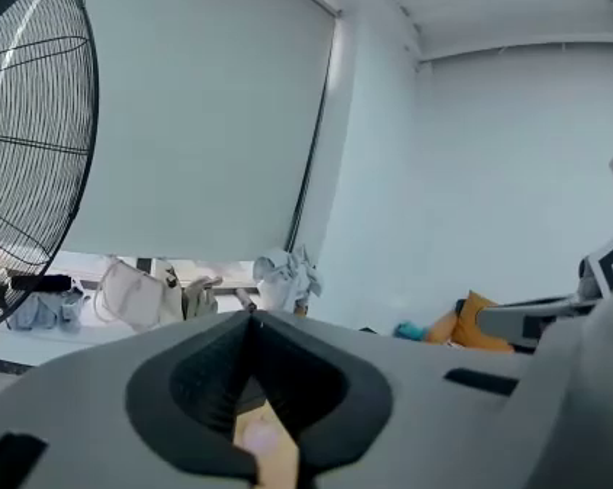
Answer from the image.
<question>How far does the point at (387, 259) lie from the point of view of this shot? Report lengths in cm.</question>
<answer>197.2 centimeters</answer>
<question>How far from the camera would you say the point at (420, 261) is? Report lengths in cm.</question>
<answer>189.5 centimeters</answer>
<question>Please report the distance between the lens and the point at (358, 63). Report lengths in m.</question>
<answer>1.142 meters</answer>
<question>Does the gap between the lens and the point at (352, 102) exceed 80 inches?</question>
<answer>no</answer>
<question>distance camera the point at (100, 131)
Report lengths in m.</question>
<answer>0.554 meters</answer>
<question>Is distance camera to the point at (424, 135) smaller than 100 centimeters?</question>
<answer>no</answer>
